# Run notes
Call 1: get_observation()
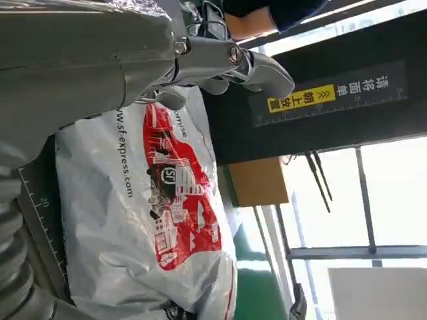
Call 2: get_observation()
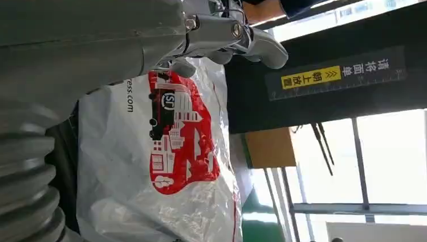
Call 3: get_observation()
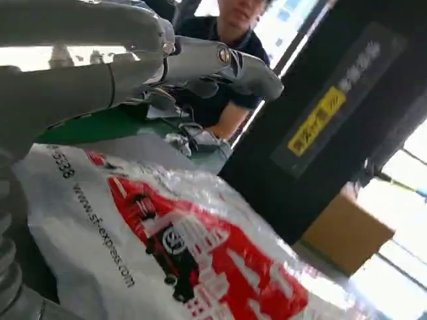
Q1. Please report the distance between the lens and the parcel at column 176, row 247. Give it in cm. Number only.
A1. 17.8

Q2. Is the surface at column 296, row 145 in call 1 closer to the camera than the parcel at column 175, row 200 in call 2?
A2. nope

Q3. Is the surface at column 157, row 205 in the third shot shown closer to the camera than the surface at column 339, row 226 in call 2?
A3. yep

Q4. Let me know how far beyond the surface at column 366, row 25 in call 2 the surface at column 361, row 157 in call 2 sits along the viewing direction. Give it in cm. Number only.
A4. 245.0

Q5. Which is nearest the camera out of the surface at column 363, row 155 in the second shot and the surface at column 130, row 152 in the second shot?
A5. surface at column 130, row 152 in the second shot

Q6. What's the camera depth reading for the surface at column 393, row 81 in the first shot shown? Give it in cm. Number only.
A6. 36.3

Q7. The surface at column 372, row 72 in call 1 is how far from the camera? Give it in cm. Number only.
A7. 36.9

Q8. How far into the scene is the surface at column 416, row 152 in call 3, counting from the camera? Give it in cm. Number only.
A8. 258.6

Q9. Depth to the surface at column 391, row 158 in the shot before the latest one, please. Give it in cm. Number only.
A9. 264.1

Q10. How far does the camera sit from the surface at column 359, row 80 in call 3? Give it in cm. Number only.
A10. 35.4

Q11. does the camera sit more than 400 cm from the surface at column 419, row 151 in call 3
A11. nope

